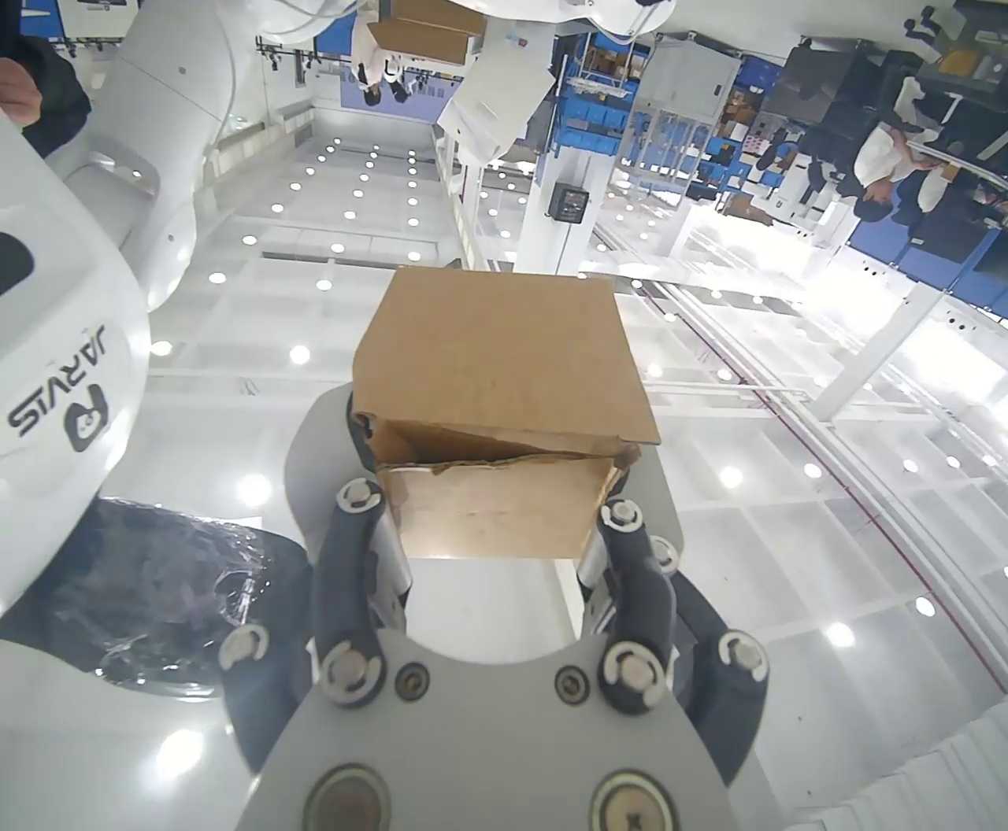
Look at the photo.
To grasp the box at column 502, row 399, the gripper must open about 7.8 cm.
